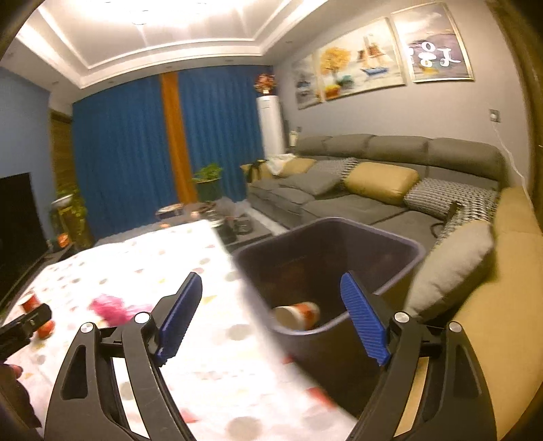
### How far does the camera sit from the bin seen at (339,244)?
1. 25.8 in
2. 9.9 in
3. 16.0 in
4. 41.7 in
3.

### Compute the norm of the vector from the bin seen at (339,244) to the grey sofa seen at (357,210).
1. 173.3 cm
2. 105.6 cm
2.

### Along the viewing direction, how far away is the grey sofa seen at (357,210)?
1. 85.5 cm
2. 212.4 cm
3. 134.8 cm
3.

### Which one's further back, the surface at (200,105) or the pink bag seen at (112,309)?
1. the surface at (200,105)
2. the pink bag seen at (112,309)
1.

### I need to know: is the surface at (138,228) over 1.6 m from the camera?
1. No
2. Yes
2.

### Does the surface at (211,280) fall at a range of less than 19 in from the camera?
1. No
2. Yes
2.

